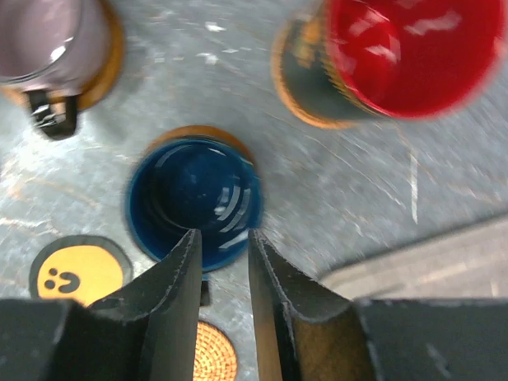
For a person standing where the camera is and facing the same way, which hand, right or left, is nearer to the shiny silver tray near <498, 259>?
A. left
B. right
B
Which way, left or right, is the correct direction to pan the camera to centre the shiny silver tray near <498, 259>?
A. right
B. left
A
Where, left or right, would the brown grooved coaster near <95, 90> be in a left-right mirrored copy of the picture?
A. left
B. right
B
